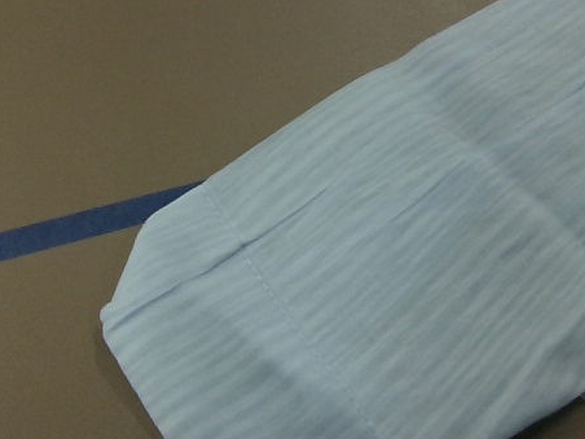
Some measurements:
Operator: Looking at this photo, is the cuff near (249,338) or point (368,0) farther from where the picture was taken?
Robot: Point (368,0) is the more distant one.
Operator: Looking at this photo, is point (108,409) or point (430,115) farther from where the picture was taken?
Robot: Point (430,115) is the more distant one.
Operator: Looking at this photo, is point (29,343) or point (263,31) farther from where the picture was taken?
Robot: Point (263,31) is the more distant one.
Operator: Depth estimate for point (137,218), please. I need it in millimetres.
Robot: It's roughly 194 millimeters from the lens.
